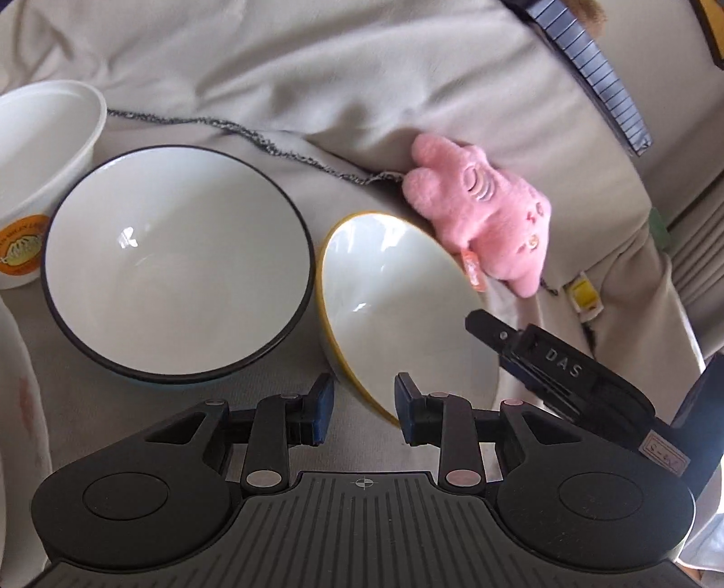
Determine whether the spot at pixel (473, 192) is positioned farther from the camera than the spot at pixel (388, 324). Return a boolean. -> true
Looking at this photo, what's the depth of the spot at pixel (254, 321)? Give it in metres. -> The spot at pixel (254, 321) sits about 0.156 meters away.
Which one's nearer, the spot at pixel (402, 251) or the spot at pixel (123, 287)? -> The spot at pixel (123, 287), I think.
Depth reading at the spot at pixel (454, 47)? Give it in metres. -> That's 0.280 meters.
